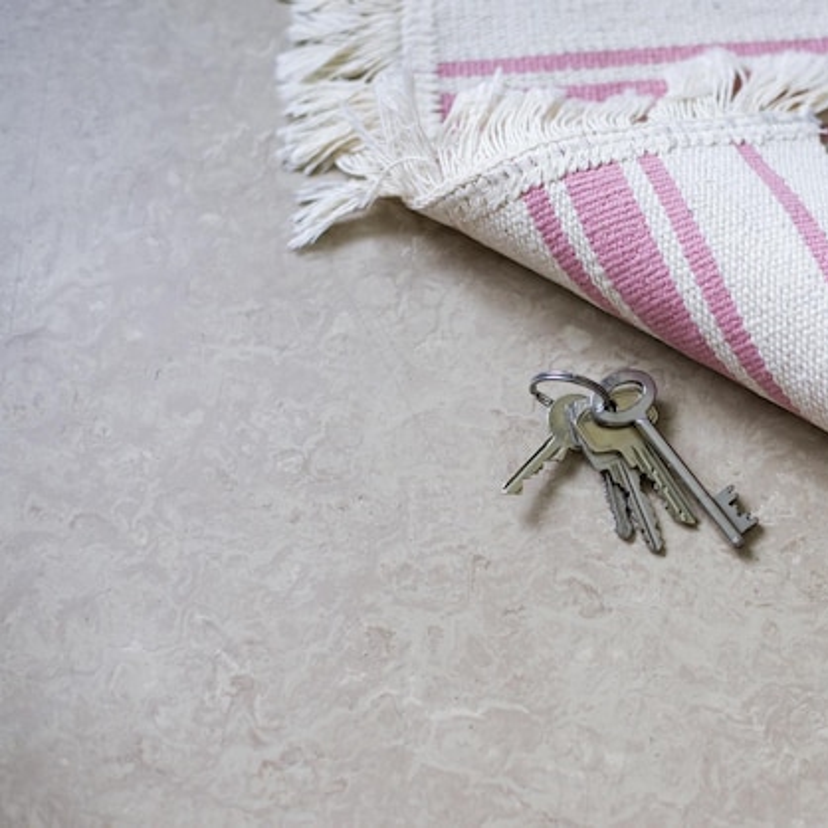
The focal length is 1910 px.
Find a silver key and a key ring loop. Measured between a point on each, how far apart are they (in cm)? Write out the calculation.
Silver key: at (668, 454), depth ≈ 70.0 cm
Key ring loop: at (573, 381), depth ≈ 69.5 cm
Difference in the image plane ≈ 4.4 cm
Depth difference = 70.0 - 69.5 = 0.5 cm
Total distance = √(difference in the image plane² + depth difference²) = √(4.4² + 0.5²) = 4.4 cm
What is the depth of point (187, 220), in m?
0.764
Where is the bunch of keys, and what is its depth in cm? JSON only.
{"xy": [626, 456], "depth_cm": 70.3}
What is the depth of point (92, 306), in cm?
74.5
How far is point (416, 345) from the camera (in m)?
0.735
